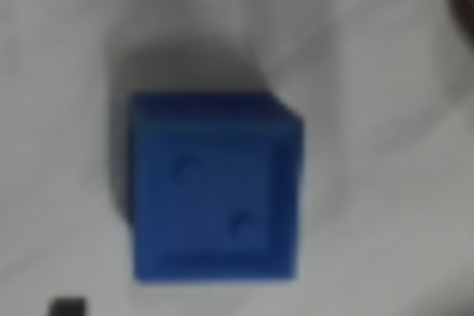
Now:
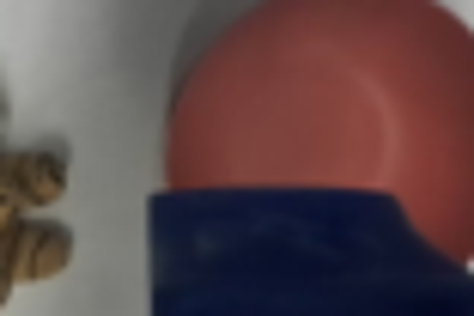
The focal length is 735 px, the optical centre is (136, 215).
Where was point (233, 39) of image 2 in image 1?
out of view
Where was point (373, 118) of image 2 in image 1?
out of view
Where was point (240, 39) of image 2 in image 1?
out of view
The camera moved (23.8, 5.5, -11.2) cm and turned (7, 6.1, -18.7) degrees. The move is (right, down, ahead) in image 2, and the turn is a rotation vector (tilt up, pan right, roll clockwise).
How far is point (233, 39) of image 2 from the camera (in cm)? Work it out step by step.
In image 1: out of view, so can't triangulate
Estimated depth ≈ 37.3 cm
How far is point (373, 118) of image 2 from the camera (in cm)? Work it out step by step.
In image 1: out of view, so can't triangulate
Estimated depth ≈ 41.8 cm
